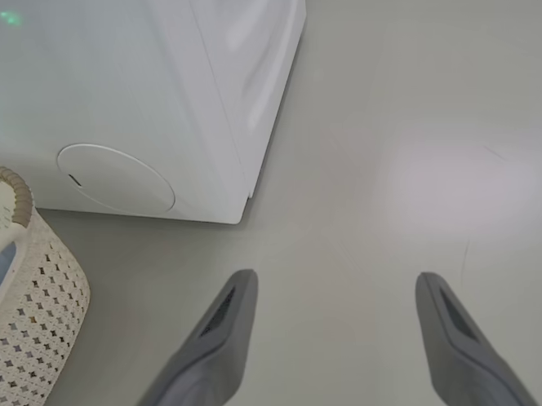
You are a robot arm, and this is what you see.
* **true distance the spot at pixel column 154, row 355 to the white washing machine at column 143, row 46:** 0.261m
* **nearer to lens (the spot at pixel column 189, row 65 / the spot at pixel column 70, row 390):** the spot at pixel column 189, row 65
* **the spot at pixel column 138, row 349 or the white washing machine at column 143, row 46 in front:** the white washing machine at column 143, row 46
